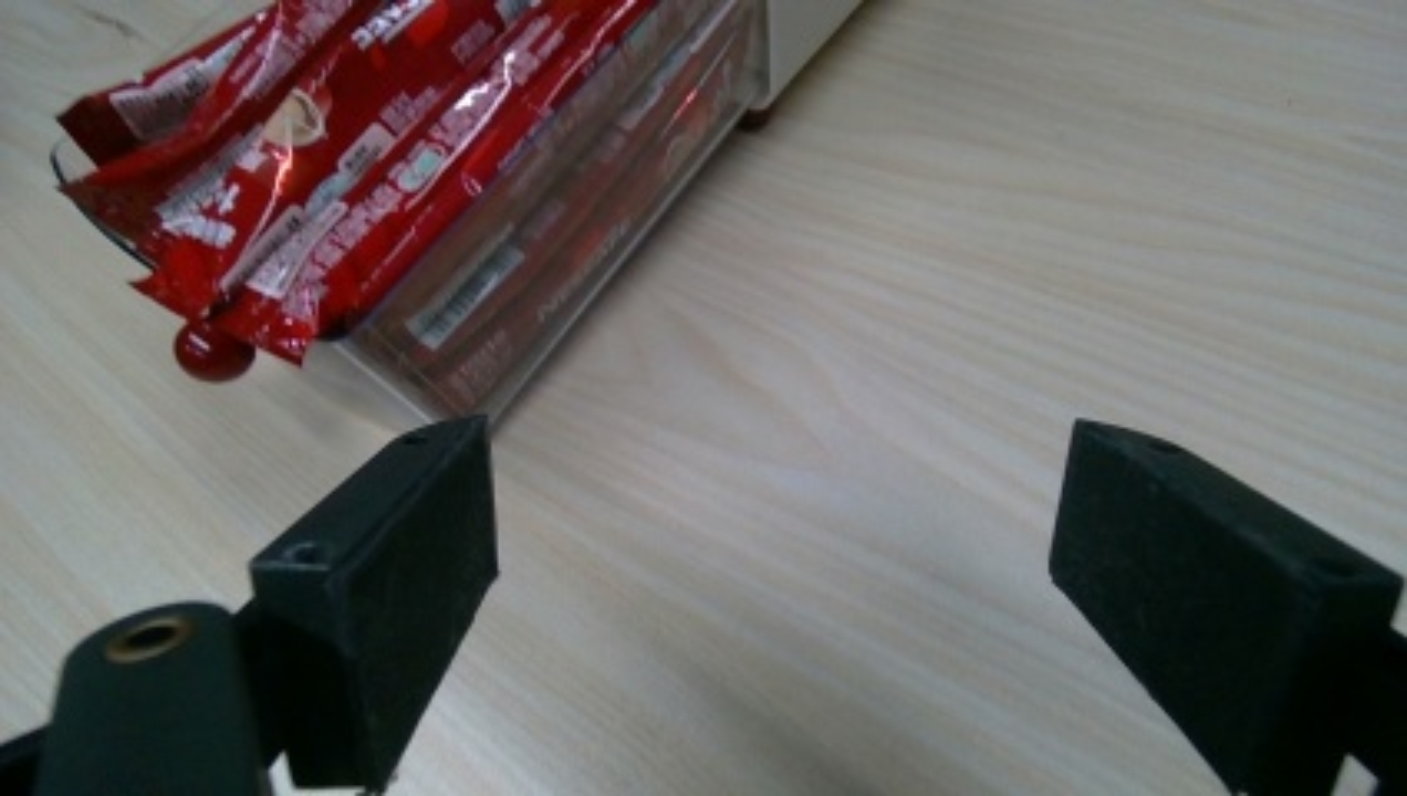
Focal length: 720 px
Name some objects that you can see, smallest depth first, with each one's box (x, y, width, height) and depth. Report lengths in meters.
- red snack packet: [256, 0, 448, 362], 0.159 m
- red snack packet: [372, 3, 371, 365], 0.159 m
- red snack packet: [63, 0, 319, 255], 0.170 m
- clear plastic box: [302, 0, 465, 425], 0.172 m
- red snack packet: [139, 0, 385, 318], 0.173 m
- red snack packet: [56, 13, 206, 153], 0.185 m
- red snack packet: [421, 33, 326, 382], 0.186 m

